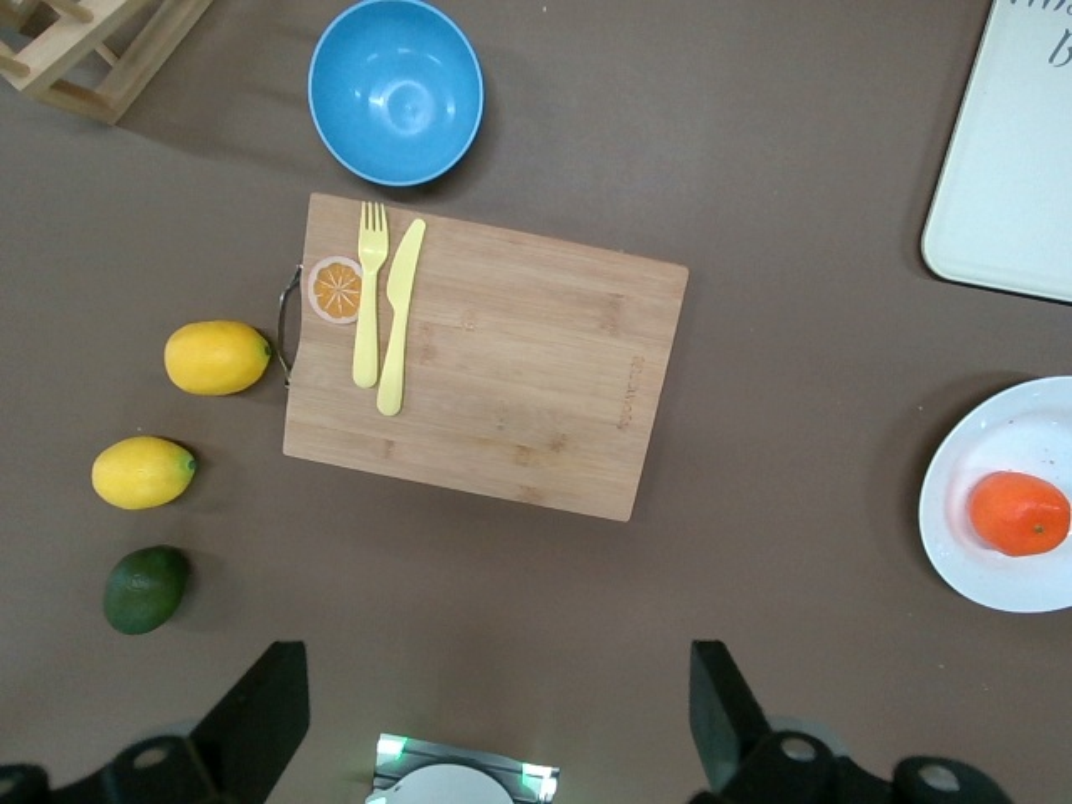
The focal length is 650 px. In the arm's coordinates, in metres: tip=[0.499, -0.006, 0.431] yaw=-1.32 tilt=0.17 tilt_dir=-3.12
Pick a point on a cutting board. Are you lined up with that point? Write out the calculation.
Cutting board: pixel (541, 335)
Going straight down, the gripper lands at: (547, 357)
Error right in the image: about -0.005 m
Error up in the image: about 0.020 m
Image right, in the arm's axes = (cos(yaw), sin(yaw)) = (cos(-1.32), sin(-1.32)) = (0.248, -0.969)
Image up, in the arm's axes = (-sin(yaw), cos(yaw)) = (0.969, 0.248)
Move = error right * image right + error up * image up = -0.005 * (0.248, -0.969) + 0.020 * (0.969, 0.248) = (0.018, 0.010) m
New position = tip + move = (0.499, -0.006) + (0.018, 0.010) = (0.517, 0.004) m
Length of the move = sqrt(0.018^2 + 0.010^2) = 0.021 m
Lined up (within 0.02 m)? 0.021 >= 0.02, so no
